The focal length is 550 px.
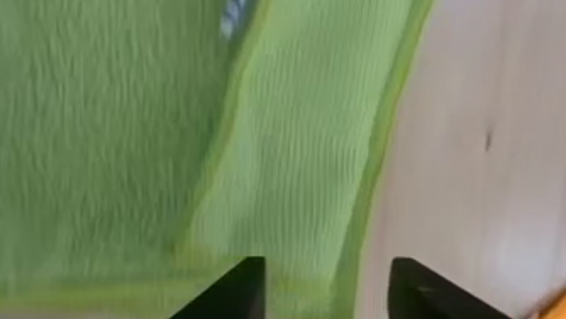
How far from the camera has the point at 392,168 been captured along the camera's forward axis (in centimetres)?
17.3

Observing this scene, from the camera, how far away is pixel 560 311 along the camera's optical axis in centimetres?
23.5

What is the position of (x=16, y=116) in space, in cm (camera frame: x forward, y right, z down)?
(11.6, -5.6, -0.9)

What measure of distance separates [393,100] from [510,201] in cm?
7.4

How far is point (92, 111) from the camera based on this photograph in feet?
0.40

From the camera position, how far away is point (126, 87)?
126 millimetres

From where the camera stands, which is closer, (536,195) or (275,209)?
(275,209)

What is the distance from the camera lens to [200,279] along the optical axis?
145 millimetres

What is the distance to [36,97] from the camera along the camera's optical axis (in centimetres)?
11.7

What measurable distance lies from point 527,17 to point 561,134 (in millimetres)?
52

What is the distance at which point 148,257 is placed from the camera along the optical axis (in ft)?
0.45

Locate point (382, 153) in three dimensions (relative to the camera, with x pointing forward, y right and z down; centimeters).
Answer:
(17.0, 3.1, -0.2)

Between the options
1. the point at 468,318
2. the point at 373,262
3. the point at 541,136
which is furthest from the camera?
the point at 541,136

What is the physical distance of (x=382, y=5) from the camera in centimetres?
16.0

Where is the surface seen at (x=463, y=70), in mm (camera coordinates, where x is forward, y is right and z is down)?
(181, 59, -29)

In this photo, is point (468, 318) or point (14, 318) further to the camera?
point (14, 318)

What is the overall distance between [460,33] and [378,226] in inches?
2.64

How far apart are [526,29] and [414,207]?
7.5 centimetres

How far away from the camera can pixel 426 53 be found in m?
0.17

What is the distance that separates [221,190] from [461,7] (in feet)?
0.32

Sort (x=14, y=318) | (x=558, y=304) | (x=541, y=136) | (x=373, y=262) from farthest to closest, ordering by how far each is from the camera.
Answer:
(x=558, y=304)
(x=541, y=136)
(x=373, y=262)
(x=14, y=318)

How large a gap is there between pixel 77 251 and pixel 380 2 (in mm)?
106

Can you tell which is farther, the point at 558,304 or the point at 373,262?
the point at 558,304
